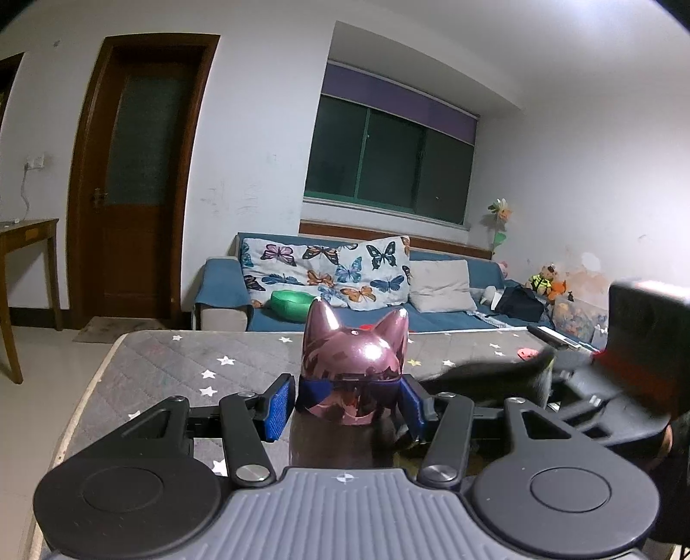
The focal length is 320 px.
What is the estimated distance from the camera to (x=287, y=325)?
4.794 feet

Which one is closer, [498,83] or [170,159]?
[170,159]

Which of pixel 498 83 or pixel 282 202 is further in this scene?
pixel 498 83

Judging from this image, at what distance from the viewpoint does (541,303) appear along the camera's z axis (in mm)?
2140

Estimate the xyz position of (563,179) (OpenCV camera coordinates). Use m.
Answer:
(1.857, -1.061, 2.145)

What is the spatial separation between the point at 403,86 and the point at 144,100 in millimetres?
2351

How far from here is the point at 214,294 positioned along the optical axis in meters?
1.217

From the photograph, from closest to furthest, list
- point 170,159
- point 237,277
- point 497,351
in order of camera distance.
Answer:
point 497,351 → point 237,277 → point 170,159

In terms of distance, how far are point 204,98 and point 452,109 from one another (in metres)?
2.562

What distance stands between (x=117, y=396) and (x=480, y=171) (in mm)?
3591

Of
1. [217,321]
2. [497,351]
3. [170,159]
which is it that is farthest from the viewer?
[170,159]

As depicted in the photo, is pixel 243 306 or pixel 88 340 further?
pixel 88 340

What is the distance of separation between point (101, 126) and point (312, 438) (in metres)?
2.430

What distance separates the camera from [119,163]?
1.684m

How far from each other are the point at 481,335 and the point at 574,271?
81.72 inches

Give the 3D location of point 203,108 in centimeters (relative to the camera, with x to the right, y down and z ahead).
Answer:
(-87.5, -119.0, 156.2)

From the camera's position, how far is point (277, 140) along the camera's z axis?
180.8 centimetres

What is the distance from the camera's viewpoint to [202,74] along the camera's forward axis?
1416mm

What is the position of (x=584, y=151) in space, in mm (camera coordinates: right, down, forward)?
(1970, -1259, 1904)

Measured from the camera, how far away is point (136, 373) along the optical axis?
0.369 metres

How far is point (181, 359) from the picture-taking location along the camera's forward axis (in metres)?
0.433

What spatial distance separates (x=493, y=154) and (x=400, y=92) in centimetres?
115.2

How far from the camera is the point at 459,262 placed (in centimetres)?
241.2
